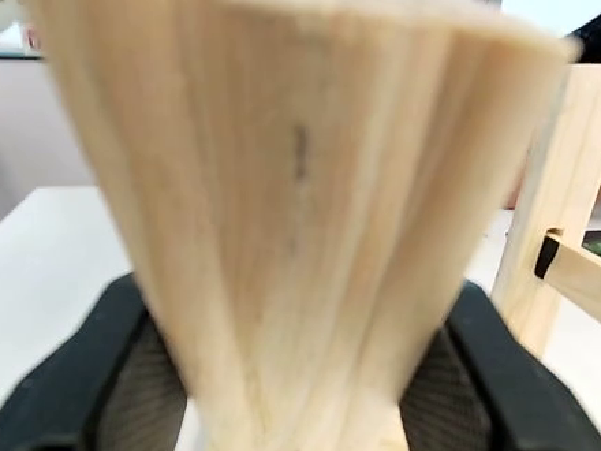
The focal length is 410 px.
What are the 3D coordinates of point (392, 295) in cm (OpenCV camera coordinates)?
(1.3, 1.0, 6.0)

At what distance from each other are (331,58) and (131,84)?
0.022 meters

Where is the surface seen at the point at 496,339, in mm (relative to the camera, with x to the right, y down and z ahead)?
(29, 17, 61)

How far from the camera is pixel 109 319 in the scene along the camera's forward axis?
0.199 feet

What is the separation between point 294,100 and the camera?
0.155 feet

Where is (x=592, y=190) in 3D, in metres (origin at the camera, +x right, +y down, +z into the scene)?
(0.140, -0.016, 0.208)

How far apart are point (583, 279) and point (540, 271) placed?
0.027 meters

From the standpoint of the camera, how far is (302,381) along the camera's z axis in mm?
67

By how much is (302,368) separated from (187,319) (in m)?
0.020

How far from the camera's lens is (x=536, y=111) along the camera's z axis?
5.4cm

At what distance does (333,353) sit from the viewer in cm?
6.3

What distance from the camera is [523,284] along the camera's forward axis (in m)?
0.223

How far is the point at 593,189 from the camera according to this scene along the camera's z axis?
207 millimetres

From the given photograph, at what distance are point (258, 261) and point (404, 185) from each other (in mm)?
22

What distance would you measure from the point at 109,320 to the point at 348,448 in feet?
0.188

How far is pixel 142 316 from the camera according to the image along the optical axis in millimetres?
61

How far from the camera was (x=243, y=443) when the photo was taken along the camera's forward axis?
0.265ft
